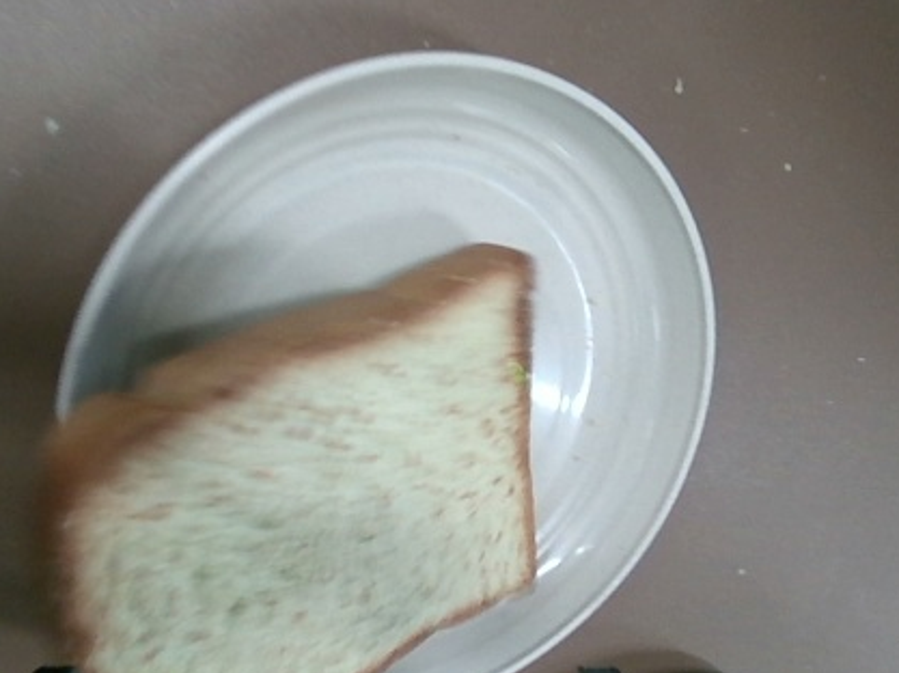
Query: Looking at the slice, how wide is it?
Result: I'd put it at 13.3 cm.
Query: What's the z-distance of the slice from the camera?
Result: The camera is 20.3 cm from the slice.
